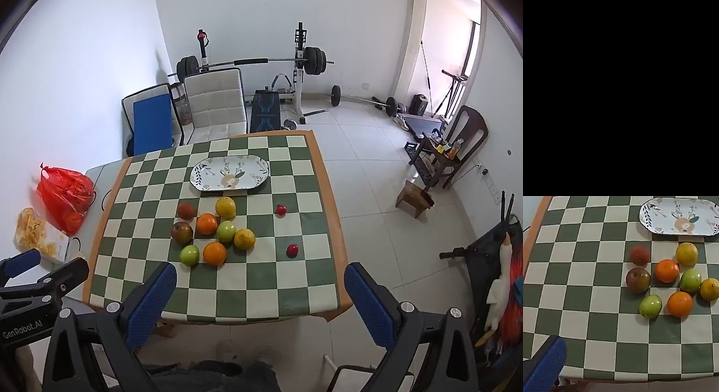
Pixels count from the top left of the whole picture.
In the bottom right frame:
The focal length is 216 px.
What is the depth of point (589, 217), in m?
0.69
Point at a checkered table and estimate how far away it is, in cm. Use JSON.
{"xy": [589, 351], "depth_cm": 49.8}
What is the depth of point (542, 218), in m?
0.70
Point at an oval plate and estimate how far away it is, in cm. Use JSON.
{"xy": [652, 218], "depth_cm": 67.2}
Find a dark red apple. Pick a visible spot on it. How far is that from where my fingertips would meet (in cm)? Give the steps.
Where the fingertips would meet: pixel (653, 329), depth ≈ 13.1 cm
Dark red apple: pixel (637, 279), depth ≈ 53.2 cm
Forward = object depth - fingertip depth = 53.2 - 13.1 = 40.1 cm
Right of the fingertips ≈ -3.8 cm
Down from the fingertips ≈ -1.8 cm
Distance = √(forward² + right² + down²) = √(40.1² + (-3.8)² + (-1.8)²) = 40.3 cm
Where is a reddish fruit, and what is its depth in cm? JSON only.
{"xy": [639, 255], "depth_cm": 56.6}
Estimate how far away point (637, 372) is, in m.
0.47
